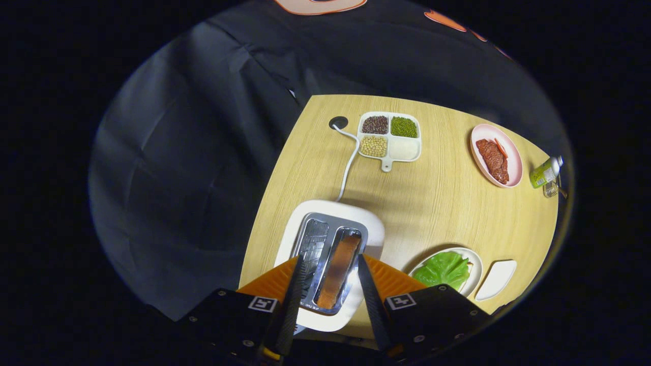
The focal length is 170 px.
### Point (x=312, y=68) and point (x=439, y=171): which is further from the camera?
point (x=312, y=68)

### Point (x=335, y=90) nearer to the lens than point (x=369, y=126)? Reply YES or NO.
NO

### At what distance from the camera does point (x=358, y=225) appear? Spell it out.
nineteen centimetres

